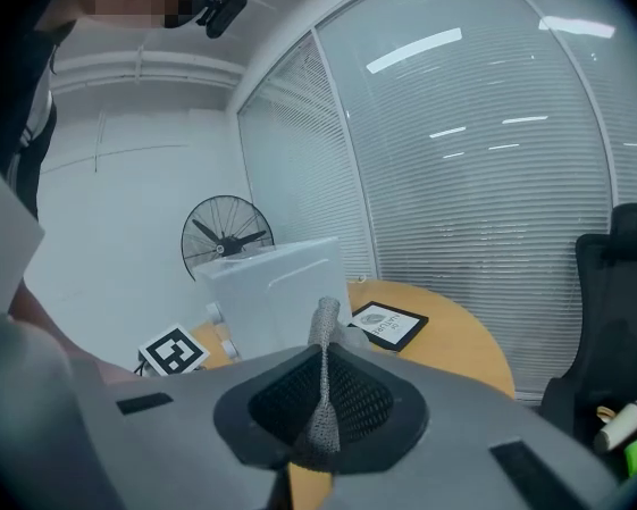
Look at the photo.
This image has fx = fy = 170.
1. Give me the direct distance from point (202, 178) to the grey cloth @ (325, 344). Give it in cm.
176.5 centimetres
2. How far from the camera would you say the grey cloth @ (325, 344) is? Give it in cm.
9.7 centimetres
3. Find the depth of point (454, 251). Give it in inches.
22.9 inches
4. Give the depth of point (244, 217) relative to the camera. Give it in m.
1.159 metres
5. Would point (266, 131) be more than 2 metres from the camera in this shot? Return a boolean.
false
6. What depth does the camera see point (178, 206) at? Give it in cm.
120.3 centimetres
